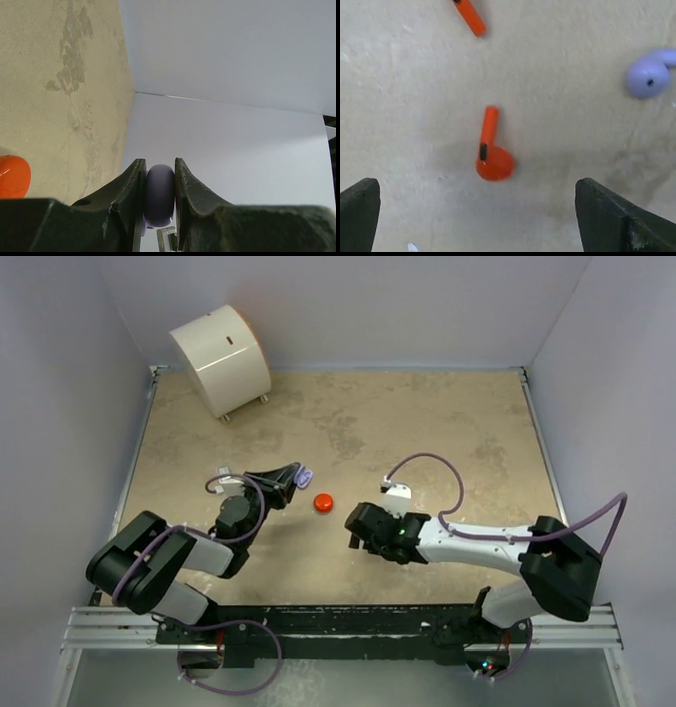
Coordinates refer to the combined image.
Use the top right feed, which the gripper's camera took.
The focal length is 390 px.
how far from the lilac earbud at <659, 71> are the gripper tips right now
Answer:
about 8.3 centimetres
